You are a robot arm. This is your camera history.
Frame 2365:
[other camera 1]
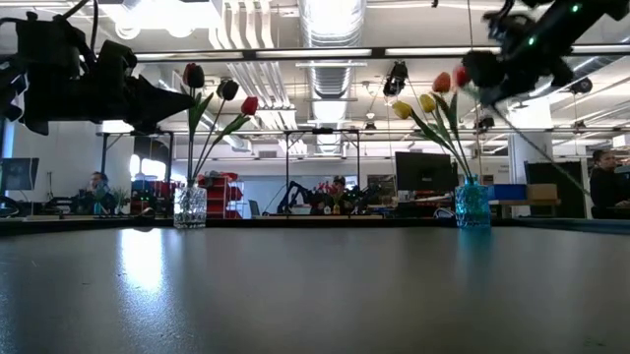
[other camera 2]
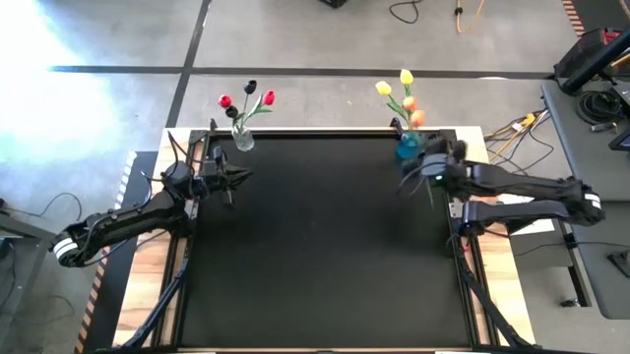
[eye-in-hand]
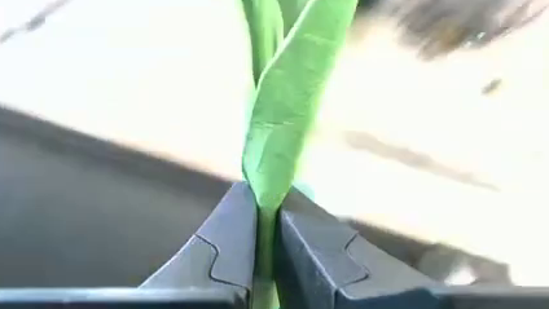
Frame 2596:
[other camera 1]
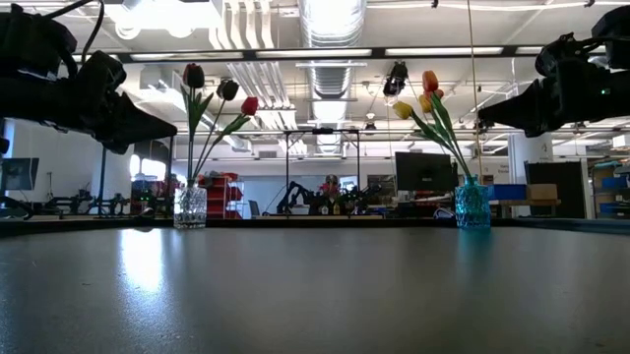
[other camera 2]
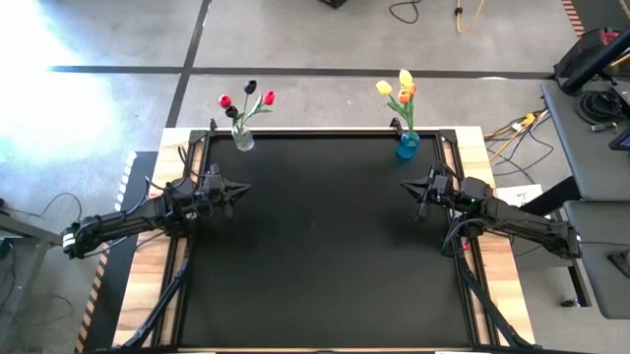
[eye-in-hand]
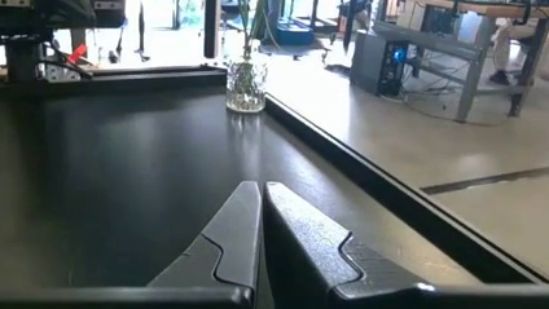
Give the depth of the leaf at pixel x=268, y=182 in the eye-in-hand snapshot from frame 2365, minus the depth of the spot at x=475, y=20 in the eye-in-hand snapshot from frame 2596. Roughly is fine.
-3.24m.

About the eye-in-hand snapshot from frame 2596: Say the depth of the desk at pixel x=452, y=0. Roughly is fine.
Roughly 3.17m.

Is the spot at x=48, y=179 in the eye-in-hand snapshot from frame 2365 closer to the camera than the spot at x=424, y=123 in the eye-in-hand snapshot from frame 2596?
Yes.

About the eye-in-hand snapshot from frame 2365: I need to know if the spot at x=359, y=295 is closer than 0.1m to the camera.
Yes.

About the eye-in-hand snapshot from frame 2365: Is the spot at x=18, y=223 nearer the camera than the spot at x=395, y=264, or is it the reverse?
The spot at x=395, y=264.

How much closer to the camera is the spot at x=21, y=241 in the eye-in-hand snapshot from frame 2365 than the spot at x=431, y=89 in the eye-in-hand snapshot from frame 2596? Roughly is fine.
3.52m.

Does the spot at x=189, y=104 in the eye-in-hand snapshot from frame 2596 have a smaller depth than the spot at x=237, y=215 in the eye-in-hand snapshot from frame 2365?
No.

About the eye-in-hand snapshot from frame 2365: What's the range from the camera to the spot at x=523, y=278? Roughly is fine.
Roughly 0.37m.

